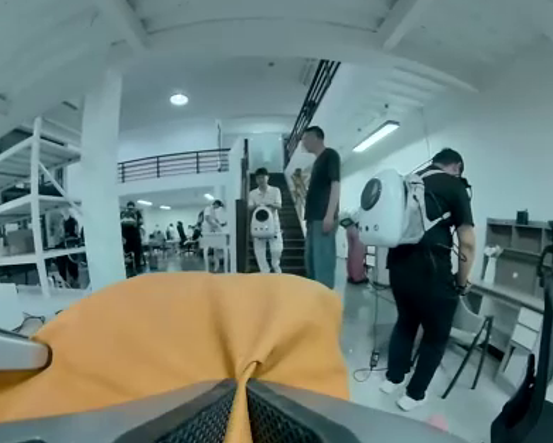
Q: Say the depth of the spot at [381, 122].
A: 3.40 metres
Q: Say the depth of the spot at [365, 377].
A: 1.31 metres
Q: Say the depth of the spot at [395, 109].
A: 2.97 metres
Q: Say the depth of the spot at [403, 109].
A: 2.93 metres
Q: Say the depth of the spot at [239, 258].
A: 3.37 metres
